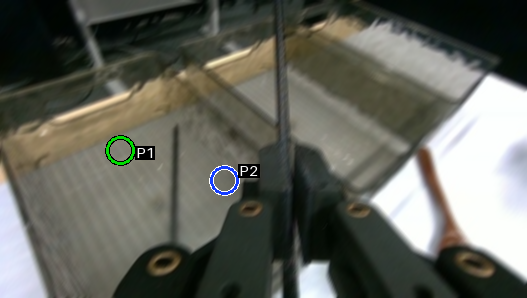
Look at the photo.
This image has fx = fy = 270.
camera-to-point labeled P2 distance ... 281 millimeters
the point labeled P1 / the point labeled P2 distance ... 123 millimeters
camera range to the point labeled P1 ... 296 millimeters
